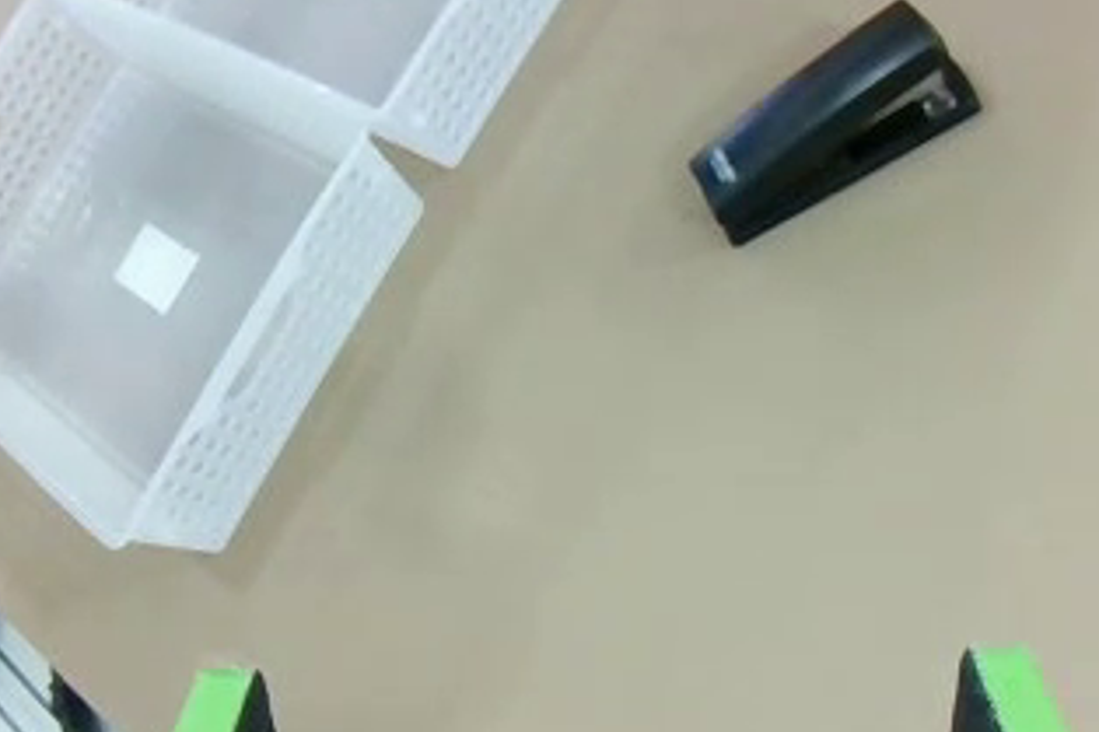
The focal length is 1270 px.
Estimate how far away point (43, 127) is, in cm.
69.9
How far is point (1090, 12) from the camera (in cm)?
50.0
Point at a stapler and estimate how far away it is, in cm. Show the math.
Pixel: (841, 117)
Endpoints: (709, 199), (947, 50)
Span in the image = √((947 − 709)² + (199 − 50)²) = 281 px
Actual span ≈ 11.0 cm
Distance = focal length × actual span / span in the image = 1270 × 11.0 / 281 = 49.7 cm
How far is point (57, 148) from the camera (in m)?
0.710
